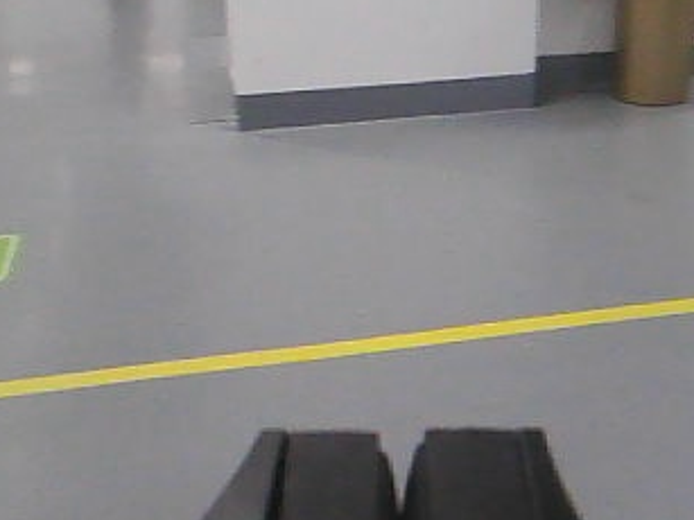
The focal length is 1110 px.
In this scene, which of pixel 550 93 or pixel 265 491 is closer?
pixel 265 491

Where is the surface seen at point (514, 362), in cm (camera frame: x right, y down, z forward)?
(28.9, 17.9, 197.1)

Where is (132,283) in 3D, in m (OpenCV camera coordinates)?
(-0.440, 0.047, 2.314)

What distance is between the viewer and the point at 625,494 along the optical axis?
1620 millimetres

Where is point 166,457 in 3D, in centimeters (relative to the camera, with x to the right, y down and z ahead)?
(-27.5, 29.8, 174.0)

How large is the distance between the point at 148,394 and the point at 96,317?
0.326 meters

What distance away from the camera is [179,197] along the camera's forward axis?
275.5 cm

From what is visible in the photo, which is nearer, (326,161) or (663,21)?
(326,161)

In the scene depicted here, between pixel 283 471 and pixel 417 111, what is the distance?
327.5 cm

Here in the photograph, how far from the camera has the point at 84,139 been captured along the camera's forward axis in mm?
3198

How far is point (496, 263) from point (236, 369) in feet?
2.153

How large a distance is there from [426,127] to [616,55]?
0.762 m

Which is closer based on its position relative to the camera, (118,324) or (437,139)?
(118,324)

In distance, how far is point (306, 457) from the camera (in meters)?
0.127

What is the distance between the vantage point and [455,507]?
111 mm

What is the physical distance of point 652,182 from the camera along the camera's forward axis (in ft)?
9.117

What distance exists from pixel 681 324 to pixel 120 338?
1.032 m

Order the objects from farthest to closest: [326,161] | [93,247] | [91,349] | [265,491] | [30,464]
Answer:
[326,161], [93,247], [91,349], [30,464], [265,491]

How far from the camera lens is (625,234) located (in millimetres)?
2478

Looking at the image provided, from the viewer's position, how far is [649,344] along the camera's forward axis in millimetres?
2018

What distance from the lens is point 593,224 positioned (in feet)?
8.329

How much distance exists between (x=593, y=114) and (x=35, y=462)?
210.0cm

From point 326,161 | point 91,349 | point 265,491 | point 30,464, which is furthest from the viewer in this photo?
point 326,161
